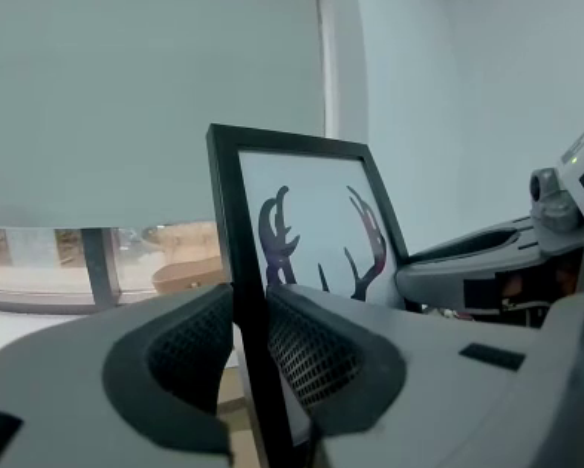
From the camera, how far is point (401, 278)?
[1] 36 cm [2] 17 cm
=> [2]
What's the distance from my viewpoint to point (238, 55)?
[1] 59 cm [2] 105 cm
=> [1]
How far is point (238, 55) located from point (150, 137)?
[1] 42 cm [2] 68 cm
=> [1]
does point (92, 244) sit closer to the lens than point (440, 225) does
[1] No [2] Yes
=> [2]
